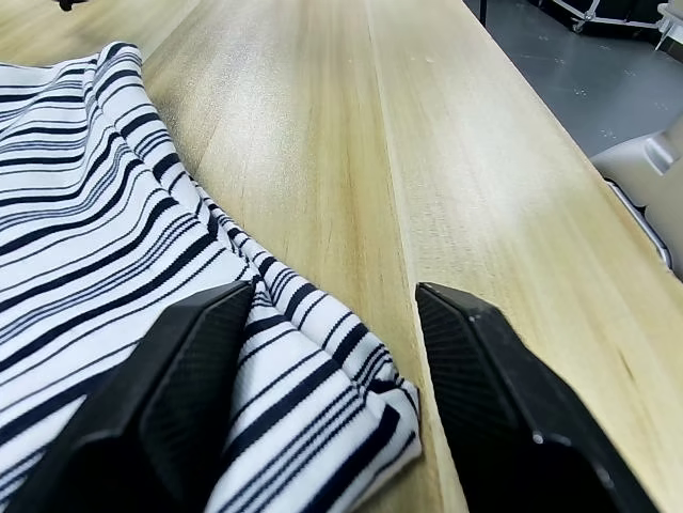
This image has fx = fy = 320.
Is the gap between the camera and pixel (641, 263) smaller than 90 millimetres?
no
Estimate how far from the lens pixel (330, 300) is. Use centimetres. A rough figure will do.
Depth: 10 centimetres.
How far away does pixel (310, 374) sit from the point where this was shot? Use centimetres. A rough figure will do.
That's 8 centimetres.
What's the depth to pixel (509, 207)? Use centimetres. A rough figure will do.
Somewhere near 14 centimetres.
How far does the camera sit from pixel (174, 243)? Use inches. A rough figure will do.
Close to 4 inches.
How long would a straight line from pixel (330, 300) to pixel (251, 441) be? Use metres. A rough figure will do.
I'd say 0.04 metres.
